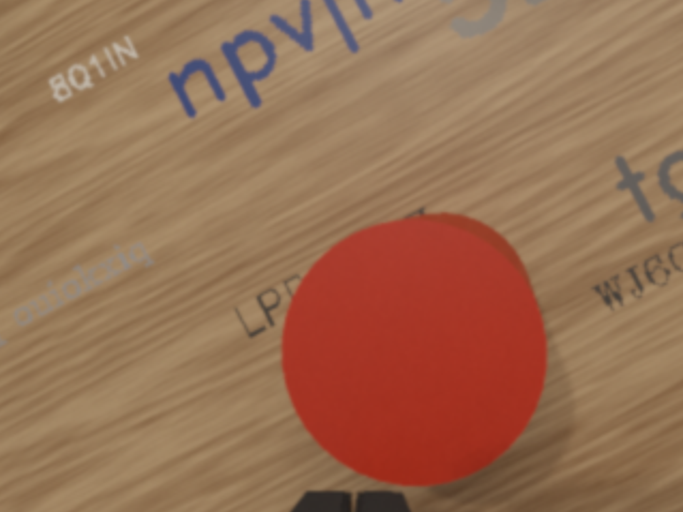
**Question:** how much behind the surface at (371, 446) is the surface at (673, 118)
(in metres)
**Answer:** The surface at (673, 118) is 0.046 metres farther back.

**Question:** how much behind the cylinder located at (416, 350) is the surface at (681, 300)
(in metres)
**Answer:** The surface at (681, 300) is 0.050 metres farther back.

**Question:** which is nearer, the surface at (405, 221) or the surface at (210, 187)
**Answer:** Closer: the surface at (405, 221)

**Question:** what is distance of the surface at (125, 326) to the camera
(in metres)
**Answer:** Looks like 0.193 metres.

**Question:** Depth to the surface at (628, 138), please. (in metres)
**Answer:** Approximately 0.175 metres.

**Question:** The surface at (371, 446) and the cylinder located at (416, 350): distance? (in metres)
**Answer:** The distance is about 0.014 metres.

